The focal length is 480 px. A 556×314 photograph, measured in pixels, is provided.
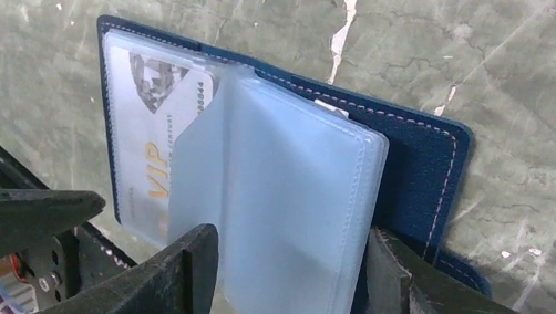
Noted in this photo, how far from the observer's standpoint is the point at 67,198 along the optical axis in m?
0.183

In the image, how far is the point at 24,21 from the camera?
0.258 meters

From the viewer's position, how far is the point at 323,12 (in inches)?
5.74

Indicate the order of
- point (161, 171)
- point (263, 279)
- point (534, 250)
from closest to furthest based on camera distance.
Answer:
point (534, 250)
point (263, 279)
point (161, 171)

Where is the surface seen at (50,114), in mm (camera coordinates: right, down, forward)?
(-124, -23, 272)

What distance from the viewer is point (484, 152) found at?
0.416ft

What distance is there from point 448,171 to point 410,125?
0.056ft

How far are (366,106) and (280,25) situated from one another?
0.039 metres

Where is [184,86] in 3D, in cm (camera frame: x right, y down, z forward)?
(-3.3, -2.5, 17.6)

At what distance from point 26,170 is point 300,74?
0.758 ft

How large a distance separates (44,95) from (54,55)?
0.030 metres

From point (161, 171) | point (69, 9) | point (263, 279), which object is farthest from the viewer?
point (69, 9)

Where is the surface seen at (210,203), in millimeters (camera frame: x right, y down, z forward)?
(-25, 18, 187)

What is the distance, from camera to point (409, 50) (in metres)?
0.132

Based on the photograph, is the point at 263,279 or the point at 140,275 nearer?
the point at 140,275

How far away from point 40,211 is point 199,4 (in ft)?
0.313

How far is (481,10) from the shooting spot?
0.386ft

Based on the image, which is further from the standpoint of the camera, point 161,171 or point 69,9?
point 69,9

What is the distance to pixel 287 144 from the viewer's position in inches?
6.01

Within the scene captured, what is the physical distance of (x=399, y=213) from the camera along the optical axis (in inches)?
5.79

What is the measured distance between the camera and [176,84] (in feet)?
0.586

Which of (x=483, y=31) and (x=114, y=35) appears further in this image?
(x=114, y=35)

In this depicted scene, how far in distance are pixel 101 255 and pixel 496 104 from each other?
0.238 metres
